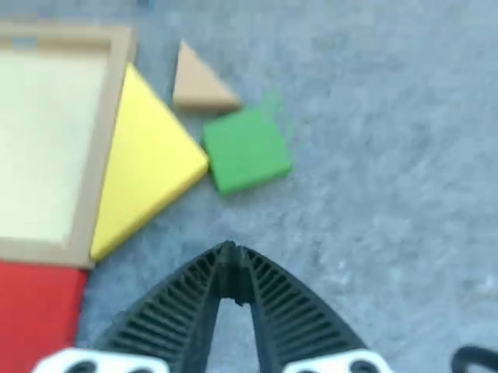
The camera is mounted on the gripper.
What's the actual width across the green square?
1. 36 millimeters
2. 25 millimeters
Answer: 1
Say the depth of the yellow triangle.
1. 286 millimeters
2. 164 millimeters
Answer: 2
